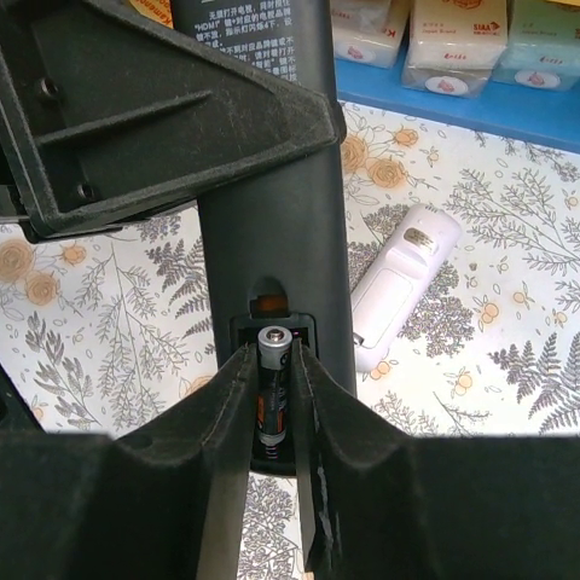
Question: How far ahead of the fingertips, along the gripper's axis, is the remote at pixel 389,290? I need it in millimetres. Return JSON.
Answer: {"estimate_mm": 149}

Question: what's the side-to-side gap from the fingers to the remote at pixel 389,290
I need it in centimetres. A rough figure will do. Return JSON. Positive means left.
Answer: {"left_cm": -9}

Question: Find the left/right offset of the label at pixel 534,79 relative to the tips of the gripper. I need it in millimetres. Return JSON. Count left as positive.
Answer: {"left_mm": -212}

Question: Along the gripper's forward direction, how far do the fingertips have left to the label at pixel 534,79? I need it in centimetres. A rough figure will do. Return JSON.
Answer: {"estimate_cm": 30}

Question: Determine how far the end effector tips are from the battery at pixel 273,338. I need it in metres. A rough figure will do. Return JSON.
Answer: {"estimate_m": 0.01}

